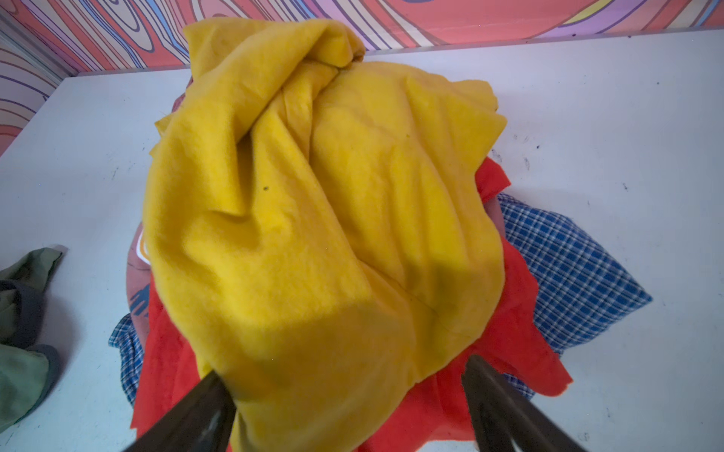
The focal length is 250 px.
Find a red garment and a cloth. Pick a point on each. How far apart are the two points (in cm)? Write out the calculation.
Red garment: pixel (431, 416), depth ≈ 14.1 cm
Cloth: pixel (368, 209), depth ≈ 11.0 cm
Difference across the image ≈ 11.3 cm
Depth difference = 14.1 − 11.0 = 3.1 cm
Total distance = √(difference across the image² + depth difference²) = √(11.3² + 3.1²) = 11.7 cm
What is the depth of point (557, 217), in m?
0.155
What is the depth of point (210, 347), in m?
0.077
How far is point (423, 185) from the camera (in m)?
0.118
